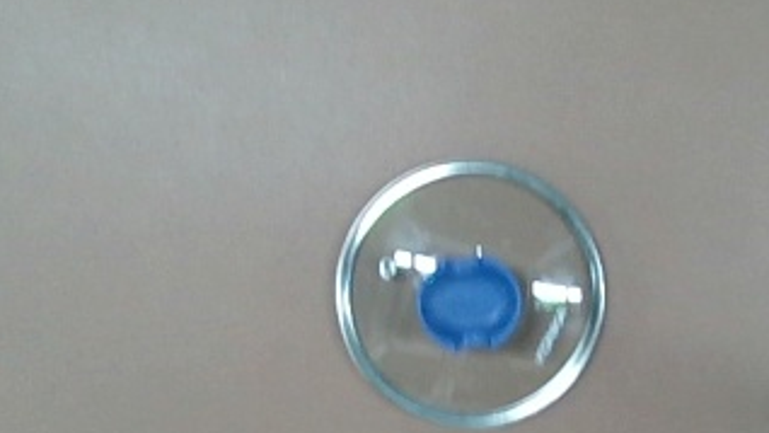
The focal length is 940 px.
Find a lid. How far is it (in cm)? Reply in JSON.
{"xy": [472, 272], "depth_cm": 55.3}
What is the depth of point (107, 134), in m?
0.60
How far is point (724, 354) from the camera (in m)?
0.61
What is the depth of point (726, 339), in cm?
60.9
